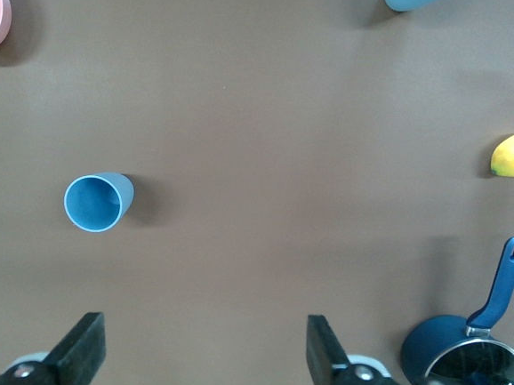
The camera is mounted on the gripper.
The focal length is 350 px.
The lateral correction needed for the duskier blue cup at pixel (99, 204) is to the left.
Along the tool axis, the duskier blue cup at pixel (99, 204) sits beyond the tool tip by 37.6 centimetres.
